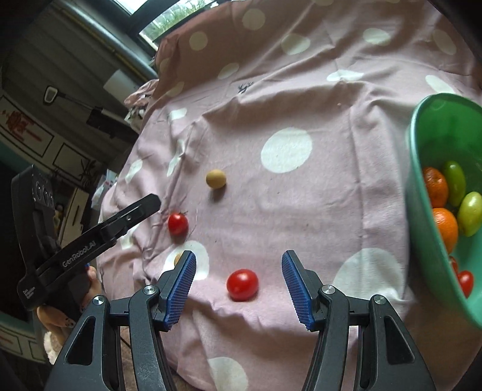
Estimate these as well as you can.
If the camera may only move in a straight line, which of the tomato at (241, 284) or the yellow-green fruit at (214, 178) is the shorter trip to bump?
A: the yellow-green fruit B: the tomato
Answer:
B
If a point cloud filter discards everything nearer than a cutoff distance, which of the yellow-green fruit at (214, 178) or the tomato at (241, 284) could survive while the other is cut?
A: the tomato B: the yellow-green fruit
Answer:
B
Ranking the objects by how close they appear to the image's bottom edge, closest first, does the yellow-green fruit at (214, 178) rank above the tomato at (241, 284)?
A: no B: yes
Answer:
A
